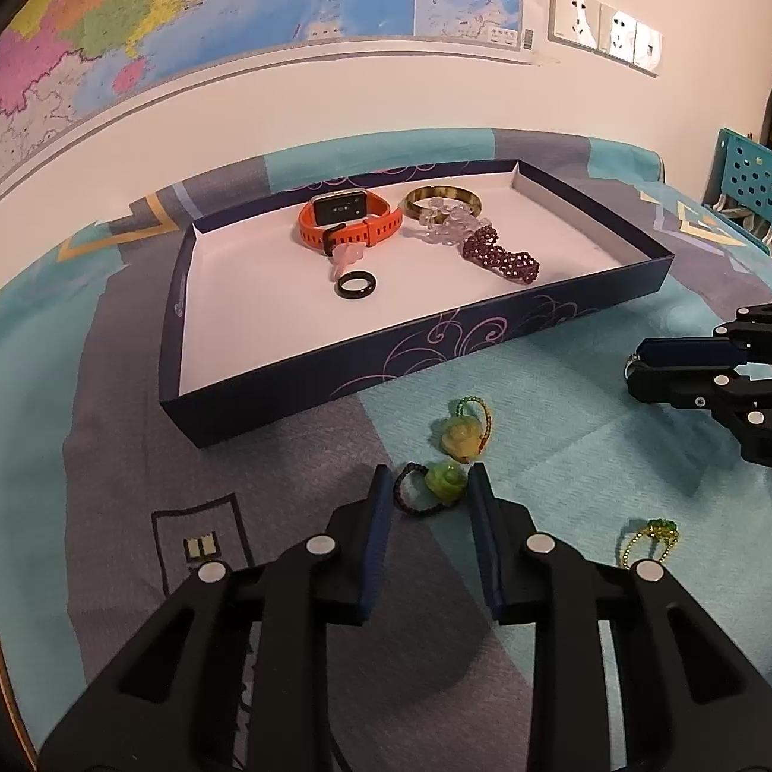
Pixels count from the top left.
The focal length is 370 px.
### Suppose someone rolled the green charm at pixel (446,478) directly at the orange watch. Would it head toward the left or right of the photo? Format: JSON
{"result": "left"}

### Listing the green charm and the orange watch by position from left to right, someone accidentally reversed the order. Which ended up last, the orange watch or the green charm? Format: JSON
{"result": "the orange watch"}

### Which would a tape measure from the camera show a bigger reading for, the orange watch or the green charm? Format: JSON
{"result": "the orange watch"}

